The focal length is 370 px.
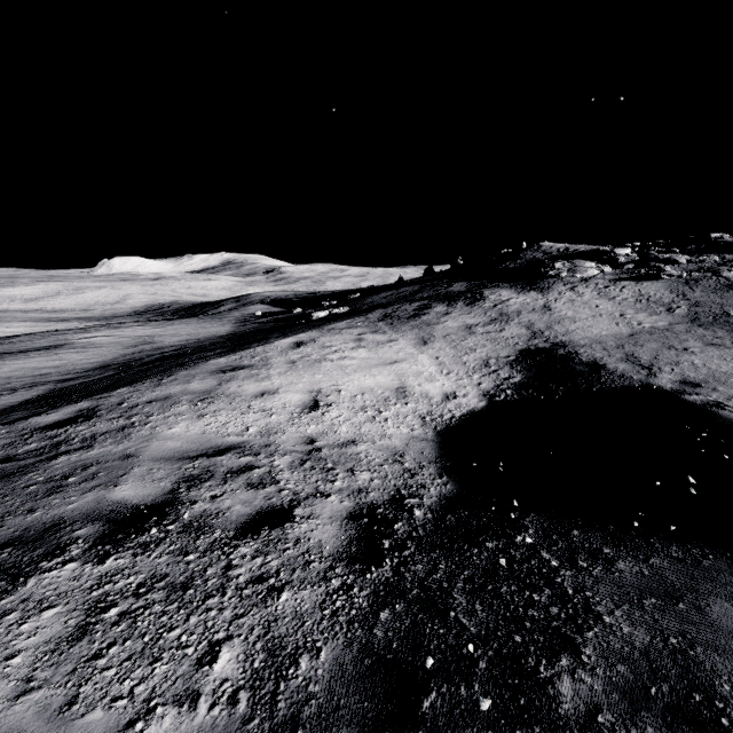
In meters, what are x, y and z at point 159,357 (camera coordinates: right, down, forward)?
(-6.96, -0.29, 12.34)

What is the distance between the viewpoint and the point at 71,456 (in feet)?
16.2

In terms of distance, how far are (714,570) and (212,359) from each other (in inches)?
393

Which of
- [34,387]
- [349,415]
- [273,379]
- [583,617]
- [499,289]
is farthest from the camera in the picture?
[499,289]

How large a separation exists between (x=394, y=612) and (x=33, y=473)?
4.64m

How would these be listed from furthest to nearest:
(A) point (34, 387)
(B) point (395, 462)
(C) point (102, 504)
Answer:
1. (A) point (34, 387)
2. (B) point (395, 462)
3. (C) point (102, 504)

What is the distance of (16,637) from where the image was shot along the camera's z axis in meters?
2.16

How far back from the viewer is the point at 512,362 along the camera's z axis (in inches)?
414

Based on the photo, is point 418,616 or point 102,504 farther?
point 102,504

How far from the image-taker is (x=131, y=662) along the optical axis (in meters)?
2.08

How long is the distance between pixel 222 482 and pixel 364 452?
7.02 feet

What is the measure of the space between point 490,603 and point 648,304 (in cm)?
1725

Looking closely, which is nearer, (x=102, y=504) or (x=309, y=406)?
(x=102, y=504)

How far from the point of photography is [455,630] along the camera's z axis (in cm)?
237

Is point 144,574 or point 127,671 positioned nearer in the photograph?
point 127,671

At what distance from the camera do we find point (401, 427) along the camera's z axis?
696 cm

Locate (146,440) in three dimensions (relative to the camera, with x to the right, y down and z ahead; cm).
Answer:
(-322, 108, 536)

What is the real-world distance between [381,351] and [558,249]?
25.5m

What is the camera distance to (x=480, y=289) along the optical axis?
20.9m

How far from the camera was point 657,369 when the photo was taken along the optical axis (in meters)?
8.97

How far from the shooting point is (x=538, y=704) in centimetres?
184

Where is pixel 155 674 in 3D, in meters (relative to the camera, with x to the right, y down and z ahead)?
(-1.17, 1.70, 2.03)

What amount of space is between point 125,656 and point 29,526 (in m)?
2.05
